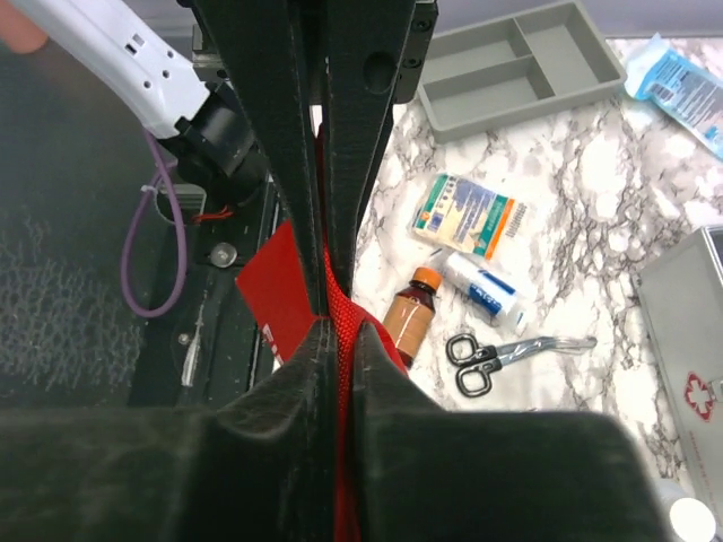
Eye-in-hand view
Compared to the surface at (471, 480), how much farther from the lens is the surface at (215, 392)?
(A) 43cm (B) 107cm (C) 68cm

A

Range to the surface at (217, 45)?
(A) 10cm (B) 21cm

A

how far away is the surface at (227, 264) from the camera in this shot
(A) 80cm (B) 50cm

B

How far does the surface at (168, 110) lie from the point of view of this shot?
(A) 21cm (B) 38cm

B

the depth at the surface at (503, 491)?
(A) 5cm (B) 3cm

B

Determine the distance from the surface at (471, 480) to the surface at (227, 264).
(A) 32cm (B) 49cm (C) 121cm (D) 77cm

B

How far away does the surface at (60, 106) sit from the point where this was shot?
(A) 61cm (B) 42cm

A

Distance of the surface at (60, 106) relative to the surface at (215, 392)?
(A) 97cm (B) 47cm

B

